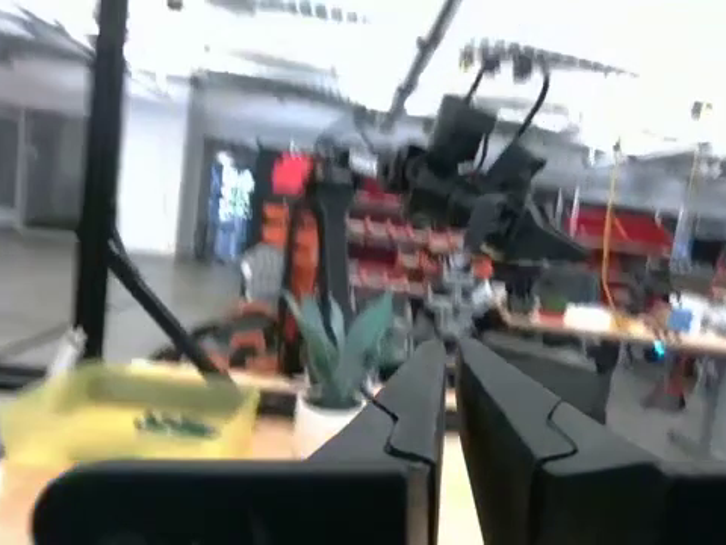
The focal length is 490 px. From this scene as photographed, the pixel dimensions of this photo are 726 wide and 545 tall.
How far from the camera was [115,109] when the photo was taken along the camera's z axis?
27.66 inches

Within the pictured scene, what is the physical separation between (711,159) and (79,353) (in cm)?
519.8

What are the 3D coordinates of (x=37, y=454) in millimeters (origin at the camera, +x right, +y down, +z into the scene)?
(-360, 203, 568)

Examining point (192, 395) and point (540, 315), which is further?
point (540, 315)

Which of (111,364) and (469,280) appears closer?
(111,364)

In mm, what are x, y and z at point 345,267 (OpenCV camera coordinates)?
(-26, -8, 788)

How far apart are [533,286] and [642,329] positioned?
0.75 metres

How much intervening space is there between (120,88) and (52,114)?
16.723ft

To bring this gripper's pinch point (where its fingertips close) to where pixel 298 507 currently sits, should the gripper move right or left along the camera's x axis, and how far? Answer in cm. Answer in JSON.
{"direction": "left", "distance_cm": 2.3}

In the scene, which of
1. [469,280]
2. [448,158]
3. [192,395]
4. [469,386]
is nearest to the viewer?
[469,386]

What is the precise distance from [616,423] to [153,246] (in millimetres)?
4434

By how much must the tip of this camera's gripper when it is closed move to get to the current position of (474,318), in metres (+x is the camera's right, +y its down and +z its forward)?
(0.540, 0.211, 2.305)

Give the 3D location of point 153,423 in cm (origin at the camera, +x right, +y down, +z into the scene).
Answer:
(-28.5, 20.6, 69.2)

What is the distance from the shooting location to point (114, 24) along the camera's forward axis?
0.69m

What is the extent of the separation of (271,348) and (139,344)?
1496mm

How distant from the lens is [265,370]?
2382 millimetres

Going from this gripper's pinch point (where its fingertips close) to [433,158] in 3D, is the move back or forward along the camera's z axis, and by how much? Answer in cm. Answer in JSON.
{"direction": "forward", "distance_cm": 43.2}

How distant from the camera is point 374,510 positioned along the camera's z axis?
35mm

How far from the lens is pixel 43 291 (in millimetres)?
4472

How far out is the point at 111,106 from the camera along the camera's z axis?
70.0 centimetres

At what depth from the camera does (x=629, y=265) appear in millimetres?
4285

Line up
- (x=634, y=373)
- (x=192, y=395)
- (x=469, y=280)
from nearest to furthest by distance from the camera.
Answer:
1. (x=192, y=395)
2. (x=469, y=280)
3. (x=634, y=373)

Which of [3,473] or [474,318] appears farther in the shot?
[474,318]

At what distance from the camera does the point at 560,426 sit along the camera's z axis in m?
0.06

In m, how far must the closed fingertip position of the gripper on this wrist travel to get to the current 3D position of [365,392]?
0.58

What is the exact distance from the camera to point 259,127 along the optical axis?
495.1cm

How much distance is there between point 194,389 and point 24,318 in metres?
3.65
